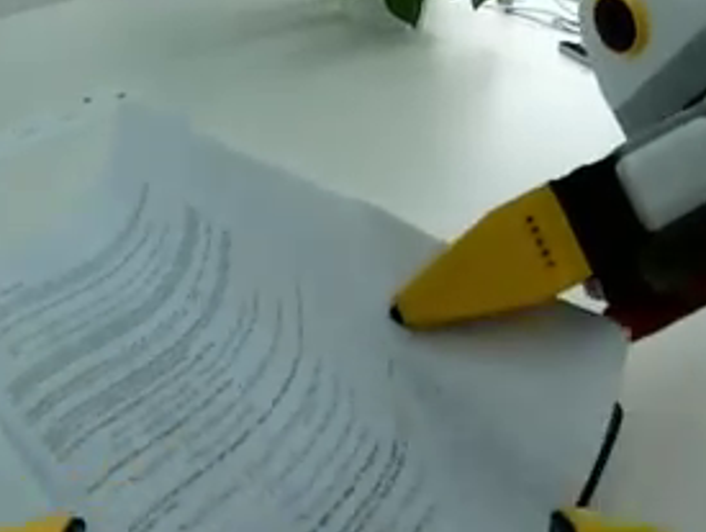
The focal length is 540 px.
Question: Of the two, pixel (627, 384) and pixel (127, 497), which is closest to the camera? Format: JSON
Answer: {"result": "pixel (127, 497)"}

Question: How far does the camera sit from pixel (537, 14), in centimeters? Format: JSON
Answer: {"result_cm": 113.0}

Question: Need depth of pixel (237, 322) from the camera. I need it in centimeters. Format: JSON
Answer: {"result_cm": 24.3}

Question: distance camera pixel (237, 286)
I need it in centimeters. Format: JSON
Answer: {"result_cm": 26.1}

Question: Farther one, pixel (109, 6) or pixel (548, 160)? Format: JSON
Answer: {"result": "pixel (109, 6)"}

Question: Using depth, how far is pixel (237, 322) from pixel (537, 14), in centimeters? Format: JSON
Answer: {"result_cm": 119.0}

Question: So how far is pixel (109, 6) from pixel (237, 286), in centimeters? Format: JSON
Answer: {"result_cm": 80.9}

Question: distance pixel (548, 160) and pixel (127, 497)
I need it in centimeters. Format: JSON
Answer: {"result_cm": 41.7}

